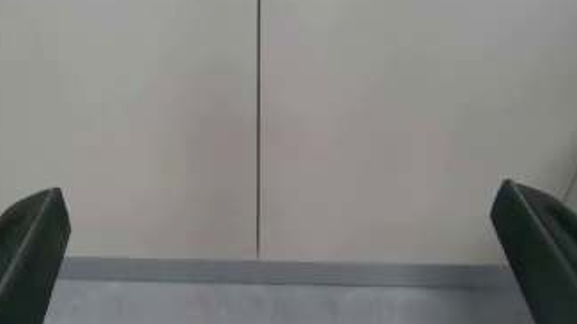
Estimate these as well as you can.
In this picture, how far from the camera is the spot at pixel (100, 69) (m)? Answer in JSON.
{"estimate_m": 0.689}
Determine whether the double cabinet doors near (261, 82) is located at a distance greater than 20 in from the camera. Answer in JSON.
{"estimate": true}
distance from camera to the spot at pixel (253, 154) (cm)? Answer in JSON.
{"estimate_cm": 77.0}
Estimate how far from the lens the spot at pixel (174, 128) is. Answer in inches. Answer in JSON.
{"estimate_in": 29.2}
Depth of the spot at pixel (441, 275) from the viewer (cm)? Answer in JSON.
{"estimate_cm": 101.7}
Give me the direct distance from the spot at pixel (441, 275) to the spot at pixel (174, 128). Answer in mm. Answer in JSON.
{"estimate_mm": 552}
